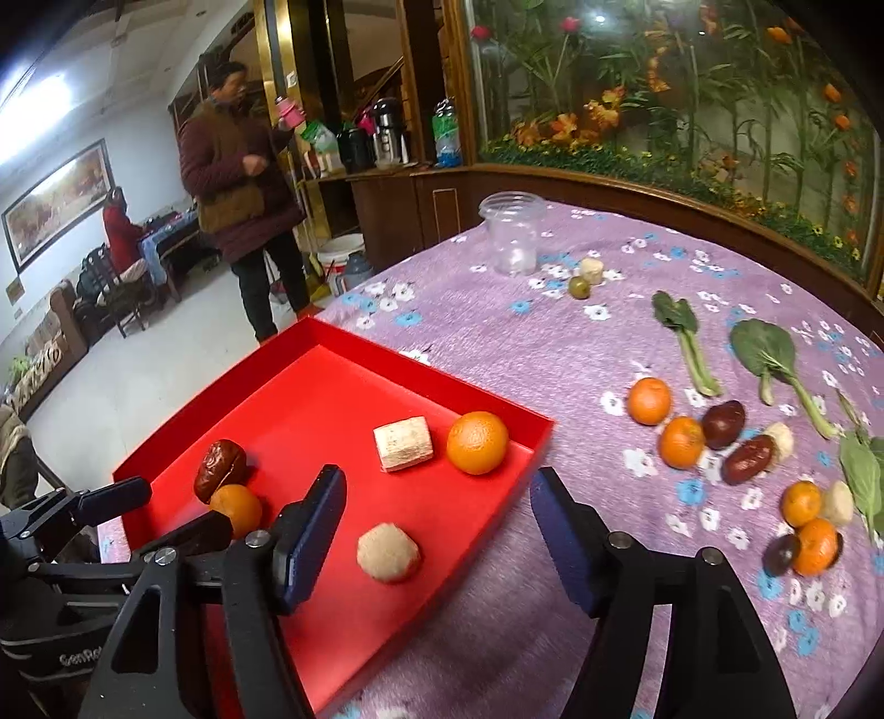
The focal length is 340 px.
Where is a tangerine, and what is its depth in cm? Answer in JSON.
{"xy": [683, 440], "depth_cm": 16.4}
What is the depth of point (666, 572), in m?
0.06
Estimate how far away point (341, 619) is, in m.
0.14
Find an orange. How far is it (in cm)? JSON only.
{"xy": [477, 438], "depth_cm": 18.2}
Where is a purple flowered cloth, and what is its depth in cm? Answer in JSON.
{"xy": [504, 647], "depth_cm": 12.0}
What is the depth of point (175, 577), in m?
0.05
